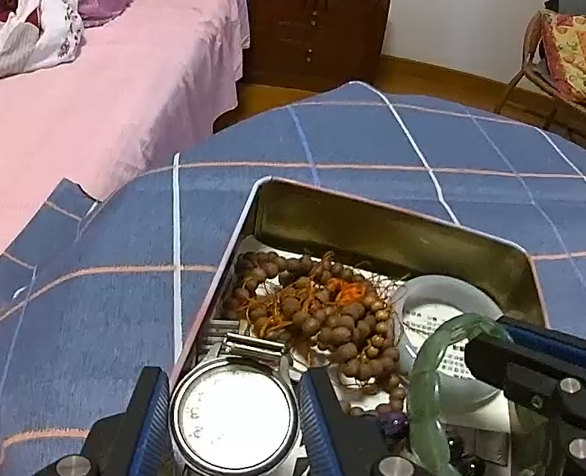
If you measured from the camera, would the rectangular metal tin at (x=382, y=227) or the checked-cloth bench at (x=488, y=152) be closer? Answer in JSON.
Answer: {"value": "rectangular metal tin"}
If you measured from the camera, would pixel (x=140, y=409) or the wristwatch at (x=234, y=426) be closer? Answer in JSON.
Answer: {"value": "pixel (x=140, y=409)"}
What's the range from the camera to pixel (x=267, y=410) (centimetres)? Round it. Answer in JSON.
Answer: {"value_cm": 11}
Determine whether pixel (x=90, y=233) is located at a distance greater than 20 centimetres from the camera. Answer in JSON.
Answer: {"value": true}
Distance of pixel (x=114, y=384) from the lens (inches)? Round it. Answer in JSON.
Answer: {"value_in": 7}
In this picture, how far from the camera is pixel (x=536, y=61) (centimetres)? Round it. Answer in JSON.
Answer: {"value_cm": 134}
